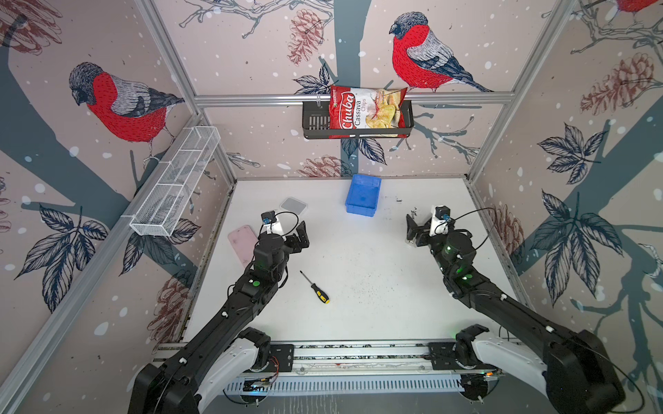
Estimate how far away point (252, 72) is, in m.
0.895
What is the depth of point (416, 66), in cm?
89.4
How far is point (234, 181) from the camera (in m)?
1.256
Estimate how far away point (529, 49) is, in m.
0.836
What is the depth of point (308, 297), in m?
0.868
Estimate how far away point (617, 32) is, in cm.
59.9
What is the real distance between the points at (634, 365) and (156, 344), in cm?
126.4
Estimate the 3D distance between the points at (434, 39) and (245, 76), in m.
0.660
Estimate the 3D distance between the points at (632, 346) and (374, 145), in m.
0.970
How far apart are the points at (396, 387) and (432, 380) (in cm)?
10.7
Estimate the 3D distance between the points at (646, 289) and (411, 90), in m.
0.840
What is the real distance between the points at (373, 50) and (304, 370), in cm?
103.9
